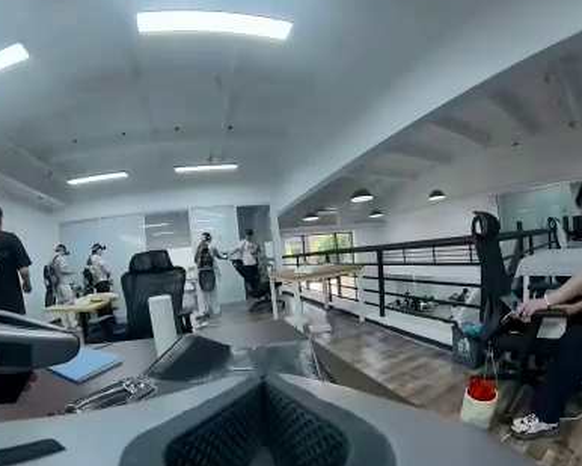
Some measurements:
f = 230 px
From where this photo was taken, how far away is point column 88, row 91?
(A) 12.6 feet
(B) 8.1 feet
(B)
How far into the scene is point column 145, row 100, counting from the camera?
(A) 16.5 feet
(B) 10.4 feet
(B)
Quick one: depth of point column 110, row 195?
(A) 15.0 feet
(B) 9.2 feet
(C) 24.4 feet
(A)
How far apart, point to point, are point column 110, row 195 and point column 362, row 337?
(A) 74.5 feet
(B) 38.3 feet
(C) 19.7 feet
(C)
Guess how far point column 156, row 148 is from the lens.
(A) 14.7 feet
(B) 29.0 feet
(A)
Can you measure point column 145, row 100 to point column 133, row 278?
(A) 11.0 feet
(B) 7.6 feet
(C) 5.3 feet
(A)
